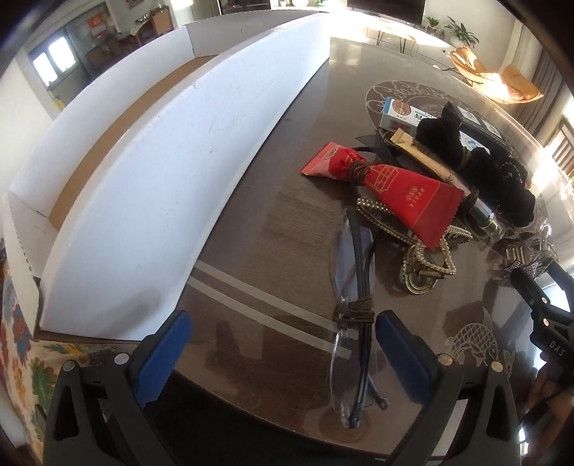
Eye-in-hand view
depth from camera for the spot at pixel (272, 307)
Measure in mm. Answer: 122 millimetres
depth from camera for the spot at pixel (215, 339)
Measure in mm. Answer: 117 millimetres
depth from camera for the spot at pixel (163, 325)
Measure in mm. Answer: 87 millimetres
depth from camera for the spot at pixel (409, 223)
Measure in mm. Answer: 95 millimetres
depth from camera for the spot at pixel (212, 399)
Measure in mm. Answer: 103 millimetres
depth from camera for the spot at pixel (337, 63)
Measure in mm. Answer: 241 millimetres
